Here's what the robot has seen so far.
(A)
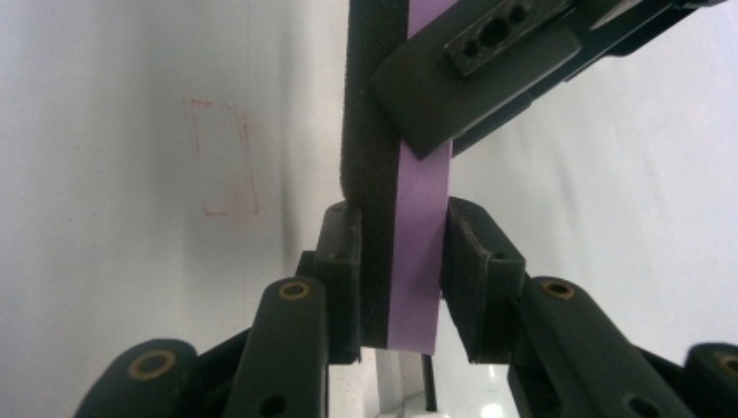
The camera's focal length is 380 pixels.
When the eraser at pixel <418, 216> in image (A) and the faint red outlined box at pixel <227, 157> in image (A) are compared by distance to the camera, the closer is the eraser.
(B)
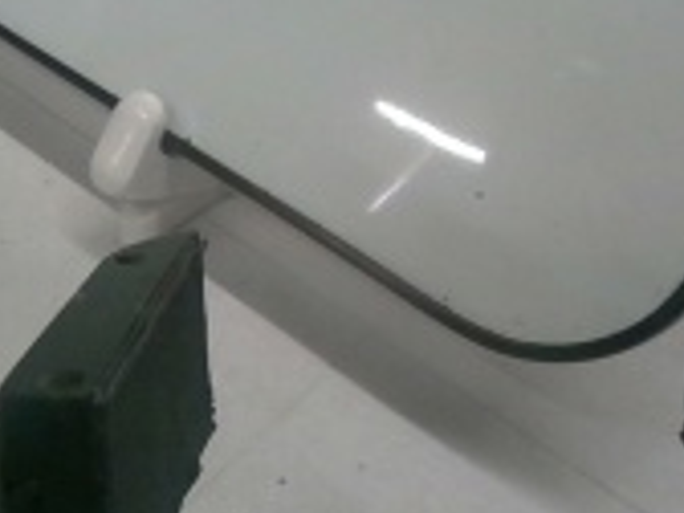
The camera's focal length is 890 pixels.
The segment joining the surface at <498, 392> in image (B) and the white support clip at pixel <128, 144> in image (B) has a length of 9.1cm.
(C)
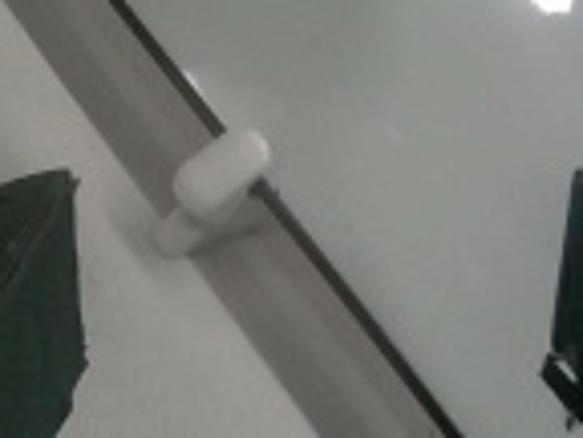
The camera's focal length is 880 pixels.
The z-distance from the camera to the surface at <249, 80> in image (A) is 16.6cm.
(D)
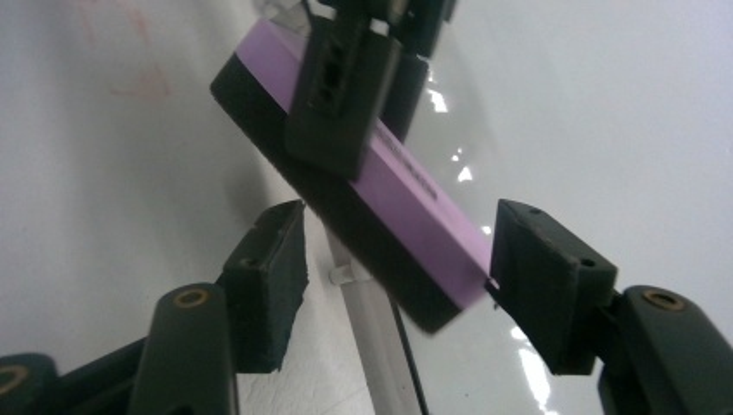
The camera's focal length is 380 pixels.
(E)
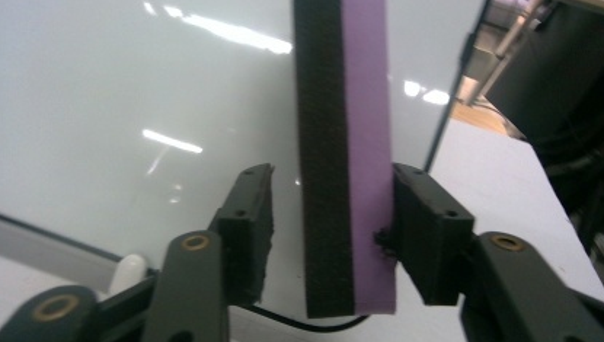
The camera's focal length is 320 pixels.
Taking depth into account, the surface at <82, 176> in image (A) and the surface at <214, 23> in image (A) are 8.6cm apart.
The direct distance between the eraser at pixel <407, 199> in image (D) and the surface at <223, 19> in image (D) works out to 16.3cm.
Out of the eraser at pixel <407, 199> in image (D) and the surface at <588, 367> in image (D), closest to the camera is the surface at <588, 367> in image (D).
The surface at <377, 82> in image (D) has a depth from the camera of 9.4cm.
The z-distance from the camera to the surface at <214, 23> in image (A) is 15.6cm.
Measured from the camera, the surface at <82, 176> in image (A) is 10.7cm away.
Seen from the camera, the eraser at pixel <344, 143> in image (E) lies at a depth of 8.6cm.
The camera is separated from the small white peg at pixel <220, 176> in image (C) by 19.0cm.
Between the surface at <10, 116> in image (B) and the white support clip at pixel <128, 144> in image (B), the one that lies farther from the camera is the surface at <10, 116> in image (B).
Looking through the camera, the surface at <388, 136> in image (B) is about 16.0cm away.
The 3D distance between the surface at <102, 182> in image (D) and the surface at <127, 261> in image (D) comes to 3.0cm.
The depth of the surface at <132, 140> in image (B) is 18.4cm.
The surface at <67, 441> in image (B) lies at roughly 6.6cm from the camera.
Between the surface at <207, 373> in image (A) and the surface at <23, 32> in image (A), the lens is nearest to the surface at <207, 373> in image (A).
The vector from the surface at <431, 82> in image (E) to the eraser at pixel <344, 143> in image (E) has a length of 7.9cm.
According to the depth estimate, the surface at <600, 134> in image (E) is 119.9cm from the camera.
